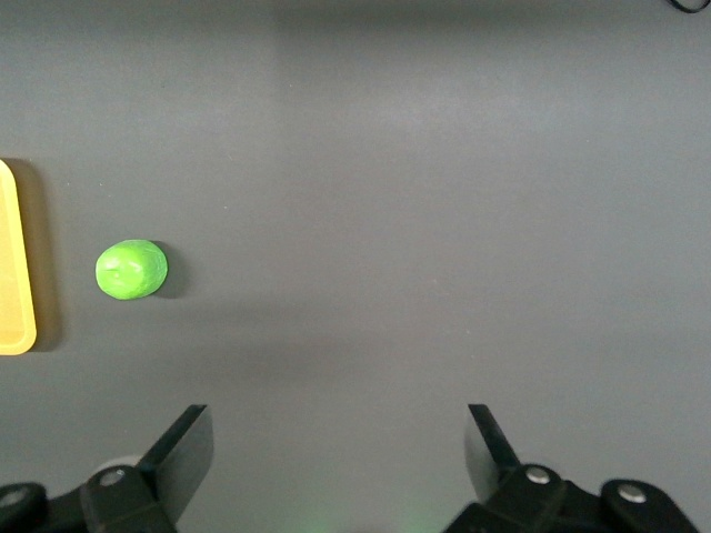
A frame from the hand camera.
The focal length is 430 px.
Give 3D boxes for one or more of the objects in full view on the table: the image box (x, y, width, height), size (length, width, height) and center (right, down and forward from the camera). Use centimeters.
green ball: [96, 240, 72, 60]; [6.9, 6.6, 7.0]; [-27.8, 0.0, 54.6] cm

